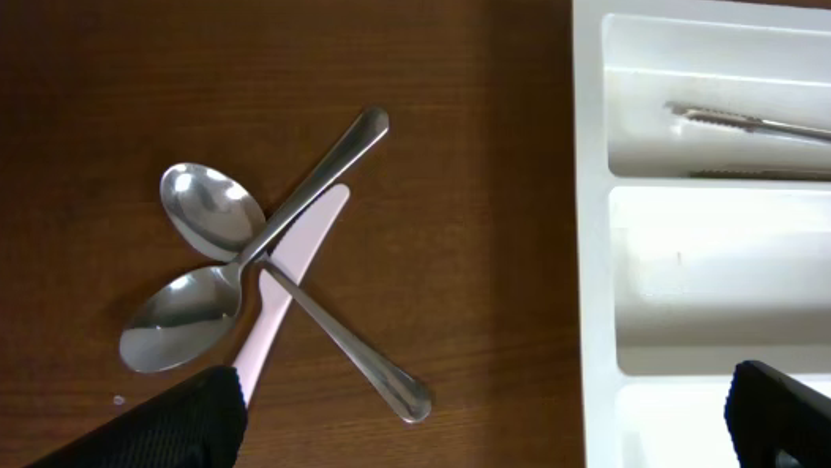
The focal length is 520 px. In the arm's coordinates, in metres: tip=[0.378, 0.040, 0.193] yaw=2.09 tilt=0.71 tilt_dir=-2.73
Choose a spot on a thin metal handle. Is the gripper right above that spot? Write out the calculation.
Thin metal handle: at (402, 391)
Where the gripper would land: (454, 357)
Gap right in the picture ≈ -0.029 m
Gap up in the picture ≈ -0.018 m
Picture right, in the arm's axes = (cos(yaw), sin(yaw)) = (cos(2.09), sin(2.09)) = (-0.496, 0.868)
Picture up, in the arm's axes = (-sin(yaw), cos(yaw)) = (-0.868, -0.496)
Move = gap right × picture right + gap up × picture up = -0.029 × (-0.496, 0.868) + (-0.018) × (-0.868, -0.496) = (0.030, -0.016) m
Goal = tip + move = (0.378, 0.040) + (0.030, -0.016) = (0.408, 0.024) m
Distance to move = √(0.030² + (-0.016)²) = 0.034 m
Lined up (within 0.02 m)? 0.034 ≥ 0.02, so no
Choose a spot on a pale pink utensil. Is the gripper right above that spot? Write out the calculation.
Pale pink utensil: at (296, 249)
Where the gripper would land: (454, 357)
Gap right in the picture ≈ -0.092 m
Gap up in the picture ≈ 0.059 m
Picture right, in the arm's axes = (cos(yaw), sin(yaw)) = (cos(2.09), sin(2.09)) = (-0.496, 0.868)
Picture up, in the arm's axes = (-sin(yaw), cos(yaw)) = (-0.868, -0.496)
Move = gap right × picture right + gap up × picture up = -0.092 × (-0.496, 0.868) + 0.059 × (-0.868, -0.496) = (-0.006, -0.109) m
Goal = tip + move = (0.378, 0.040) + (-0.006, -0.109) = (0.372, -0.069) m
Distance to move = √((-0.006)² + (-0.109)²) = 0.109 m
Lined up (within 0.02 m)? 0.109 ≥ 0.02, so no
